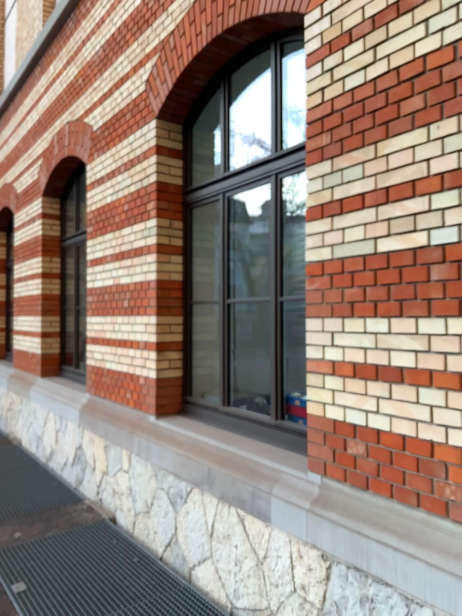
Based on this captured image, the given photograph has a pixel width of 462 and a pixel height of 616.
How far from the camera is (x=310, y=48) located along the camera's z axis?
263 centimetres

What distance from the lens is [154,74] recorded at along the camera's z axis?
417 cm

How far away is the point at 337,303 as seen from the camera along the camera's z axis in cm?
246

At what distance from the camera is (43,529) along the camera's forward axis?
402cm

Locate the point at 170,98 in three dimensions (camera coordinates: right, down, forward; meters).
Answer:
(-0.45, -1.55, 3.93)

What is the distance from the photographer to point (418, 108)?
82.3 inches

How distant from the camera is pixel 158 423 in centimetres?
390

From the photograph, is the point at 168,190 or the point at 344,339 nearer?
the point at 344,339

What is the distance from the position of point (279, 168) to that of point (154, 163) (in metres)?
1.37

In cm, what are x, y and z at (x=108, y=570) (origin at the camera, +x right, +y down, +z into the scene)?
(-80, 177, 337)

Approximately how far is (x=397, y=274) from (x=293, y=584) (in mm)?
1591

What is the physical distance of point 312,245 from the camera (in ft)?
8.55

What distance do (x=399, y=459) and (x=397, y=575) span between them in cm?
44

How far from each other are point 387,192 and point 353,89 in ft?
1.80

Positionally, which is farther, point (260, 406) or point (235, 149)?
point (235, 149)

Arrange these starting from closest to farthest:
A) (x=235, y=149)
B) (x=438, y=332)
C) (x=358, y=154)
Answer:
(x=438, y=332) → (x=358, y=154) → (x=235, y=149)

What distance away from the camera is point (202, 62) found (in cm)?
361

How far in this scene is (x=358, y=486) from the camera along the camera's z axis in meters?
2.34

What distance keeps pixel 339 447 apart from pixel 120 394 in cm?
261

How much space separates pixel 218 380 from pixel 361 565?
231cm

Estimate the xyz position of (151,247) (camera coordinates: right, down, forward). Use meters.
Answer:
(-0.65, -0.44, 4.23)

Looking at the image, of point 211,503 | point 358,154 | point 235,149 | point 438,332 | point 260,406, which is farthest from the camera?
point 235,149

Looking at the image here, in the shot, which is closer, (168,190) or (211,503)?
(211,503)
